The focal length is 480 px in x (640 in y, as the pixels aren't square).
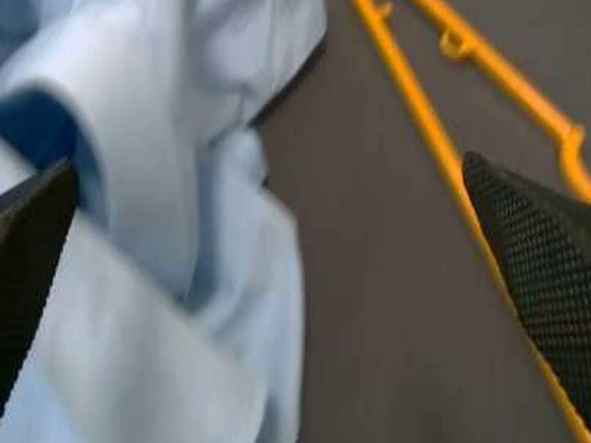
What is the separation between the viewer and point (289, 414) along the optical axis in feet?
0.800

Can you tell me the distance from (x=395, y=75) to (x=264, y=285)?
178 millimetres

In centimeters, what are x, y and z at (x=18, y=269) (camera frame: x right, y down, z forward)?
(-5.4, 0.7, 8.7)

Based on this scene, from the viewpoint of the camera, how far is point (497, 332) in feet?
0.968

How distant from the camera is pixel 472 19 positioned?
1.461 feet

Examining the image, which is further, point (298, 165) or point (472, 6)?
point (472, 6)

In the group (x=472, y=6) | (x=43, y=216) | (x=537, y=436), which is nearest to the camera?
(x=43, y=216)

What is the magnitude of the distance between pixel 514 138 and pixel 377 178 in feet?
0.383

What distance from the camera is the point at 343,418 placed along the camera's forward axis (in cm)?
25.4

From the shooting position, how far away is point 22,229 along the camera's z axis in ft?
0.288

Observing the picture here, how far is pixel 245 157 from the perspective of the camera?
0.963 feet

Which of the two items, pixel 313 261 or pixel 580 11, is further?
pixel 580 11

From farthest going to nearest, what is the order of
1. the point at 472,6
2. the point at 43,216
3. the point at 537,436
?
1. the point at 472,6
2. the point at 537,436
3. the point at 43,216

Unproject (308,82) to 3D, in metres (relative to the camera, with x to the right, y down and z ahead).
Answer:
(0.009, -0.078, 0.356)

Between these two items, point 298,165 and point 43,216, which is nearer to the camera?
point 43,216

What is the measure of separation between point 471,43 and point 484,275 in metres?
0.163

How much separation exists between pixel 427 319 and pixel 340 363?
5.8cm

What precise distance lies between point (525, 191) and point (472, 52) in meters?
0.325

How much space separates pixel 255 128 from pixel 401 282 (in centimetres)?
11.9

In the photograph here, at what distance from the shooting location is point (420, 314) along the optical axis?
0.289 m

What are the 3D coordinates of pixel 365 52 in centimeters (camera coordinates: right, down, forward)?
(5.6, -10.3, 38.8)

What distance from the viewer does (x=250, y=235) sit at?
0.899 ft

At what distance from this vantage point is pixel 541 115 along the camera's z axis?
380 mm
